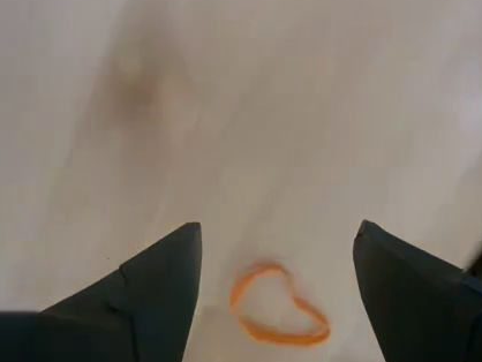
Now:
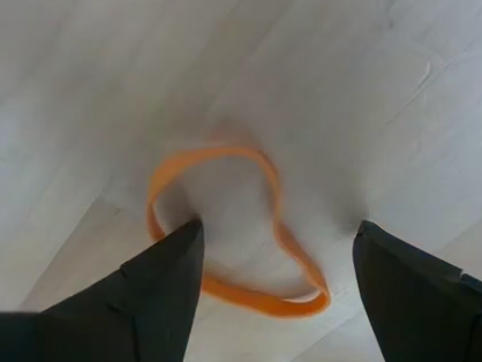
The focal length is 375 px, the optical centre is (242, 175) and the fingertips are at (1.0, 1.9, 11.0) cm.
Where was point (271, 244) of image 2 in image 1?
[292, 309]
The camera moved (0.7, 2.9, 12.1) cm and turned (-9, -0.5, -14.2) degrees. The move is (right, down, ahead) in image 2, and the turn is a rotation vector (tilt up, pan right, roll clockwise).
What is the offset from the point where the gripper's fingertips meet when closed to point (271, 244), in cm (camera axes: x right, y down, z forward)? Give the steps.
Match in image 1: (292, 309)
Lens distortion: small, but the parallax is too slight for a reliable depth
Depth ≈ 11.7 cm
Right of the camera = (x - centre x) · depth / focal length = (271 - 242) · 11.7 / 375 = 0.9 cm
Down from the camera = (y - centre y) · depth / focal length = (244 - 175) · 11.7 / 375 = 2.2 cm
Offset = (right, down, depth) - fingertips = (0.9, 2.2, 11.7) - (1.0, 1.9, 11.0) = (-0.1, 0.3, 0.7) cm
If I closed now, would that point be between the fingertips? maybe
